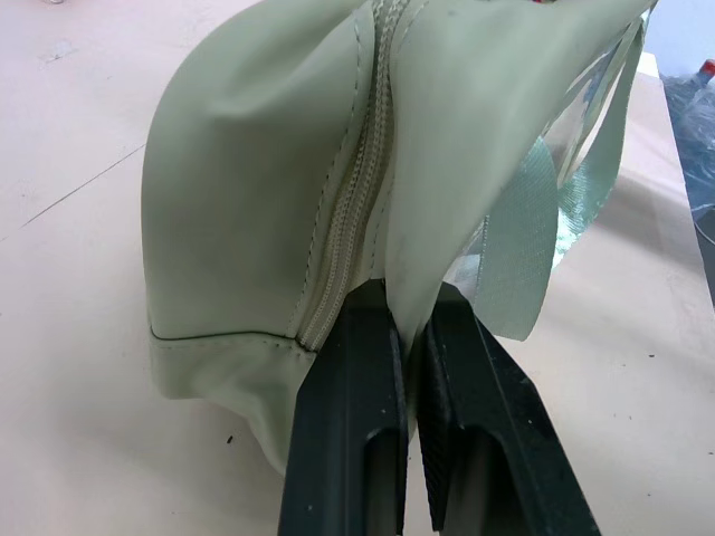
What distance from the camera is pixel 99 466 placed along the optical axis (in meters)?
0.162

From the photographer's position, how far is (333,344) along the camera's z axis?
0.066 m

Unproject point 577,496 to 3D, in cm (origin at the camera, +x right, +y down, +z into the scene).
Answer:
(2.7, 2.9, 5.4)

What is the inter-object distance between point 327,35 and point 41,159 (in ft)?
0.895

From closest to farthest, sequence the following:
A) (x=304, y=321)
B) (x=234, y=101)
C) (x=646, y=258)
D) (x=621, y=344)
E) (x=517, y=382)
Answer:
(x=517, y=382)
(x=234, y=101)
(x=304, y=321)
(x=621, y=344)
(x=646, y=258)

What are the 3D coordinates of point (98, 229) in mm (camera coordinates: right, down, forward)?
(-146, -21, 245)

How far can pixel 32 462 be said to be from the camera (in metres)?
0.160

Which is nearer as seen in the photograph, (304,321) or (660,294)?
(304,321)

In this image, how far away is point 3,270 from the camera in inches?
8.54

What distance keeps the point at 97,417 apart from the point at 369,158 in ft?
0.517

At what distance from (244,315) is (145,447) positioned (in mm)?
92

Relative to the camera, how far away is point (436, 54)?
80mm

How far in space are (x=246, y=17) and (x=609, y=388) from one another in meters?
0.231

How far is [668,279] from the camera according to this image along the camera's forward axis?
0.964ft

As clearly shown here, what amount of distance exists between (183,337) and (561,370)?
0.188m

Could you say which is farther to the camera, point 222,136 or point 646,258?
point 646,258

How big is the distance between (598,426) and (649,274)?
138 millimetres

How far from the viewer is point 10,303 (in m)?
0.205

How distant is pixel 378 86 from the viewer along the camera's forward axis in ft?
0.290

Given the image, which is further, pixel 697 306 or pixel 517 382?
pixel 697 306

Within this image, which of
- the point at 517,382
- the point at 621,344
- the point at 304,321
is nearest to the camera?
the point at 517,382

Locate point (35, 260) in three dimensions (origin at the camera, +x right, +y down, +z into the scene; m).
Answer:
(-0.167, -0.003, 0.224)

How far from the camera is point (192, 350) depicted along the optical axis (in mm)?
124
